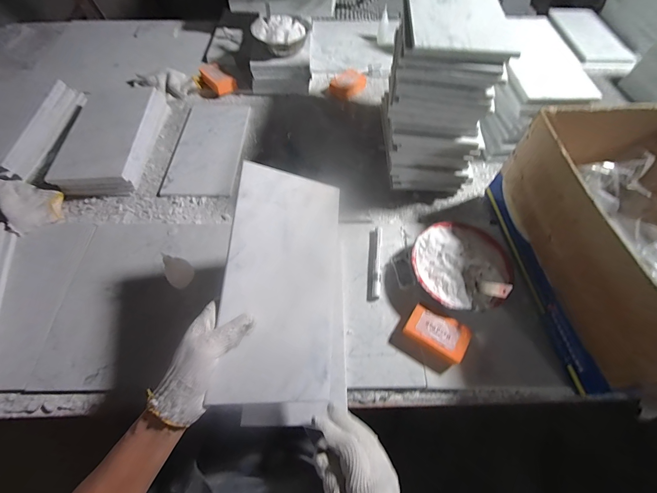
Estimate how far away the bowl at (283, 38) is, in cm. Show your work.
Edge pixels: (250, 31), (309, 31)
Actual size across the view ~ 15.4 cm
Size in pixels = 309 - 250 = 59 px
Focal length ~ 310 px
Distance from the camera = focal length * actual size / size in pixels = 310 * 15.4 / 59 = 80.9 cm
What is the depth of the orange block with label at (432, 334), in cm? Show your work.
Edge pixels: (409, 316), (466, 351)
Actual size across the view ~ 10.7 cm
Size in pixels = sqrt((466 - 409)**2 + (351 - 316)**2) = 67 px
Distance from the camera = focal length * actual size / size in pixels = 310 * 10.7 / 67 = 49.5 cm
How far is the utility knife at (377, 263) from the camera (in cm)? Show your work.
Edge pixels: (379, 226), (375, 300)
Actual size across the view ~ 13.5 cm
Size in pixels = sqrt((379 - 375)**2 + (300 - 226)**2) = 74 px
Distance from the camera = focal length * actual size / size in pixels = 310 * 13.5 / 74 = 56.6 cm
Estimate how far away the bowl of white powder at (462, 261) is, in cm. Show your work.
Edge pixels: (411, 266), (510, 266)
Actual size across the view ~ 17.4 cm
Size in pixels = 510 - 411 = 99 px
Distance from the camera = focal length * actual size / size in pixels = 310 * 17.4 / 99 = 54.5 cm
